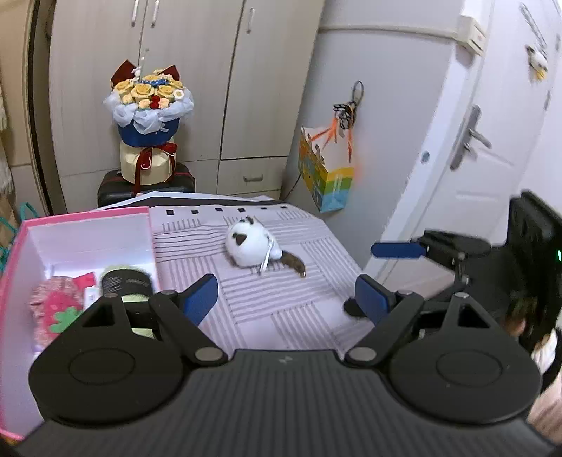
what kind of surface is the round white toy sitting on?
It's on a table covered with a light cloth that has a striped, dashed pattern.

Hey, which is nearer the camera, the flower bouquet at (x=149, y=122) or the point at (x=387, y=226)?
the flower bouquet at (x=149, y=122)

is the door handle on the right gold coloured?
No, the door handle is grey.

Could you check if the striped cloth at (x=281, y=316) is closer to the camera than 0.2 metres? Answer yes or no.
no

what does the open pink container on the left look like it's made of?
It looks like cardboard.

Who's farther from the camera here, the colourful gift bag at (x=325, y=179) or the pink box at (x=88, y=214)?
the colourful gift bag

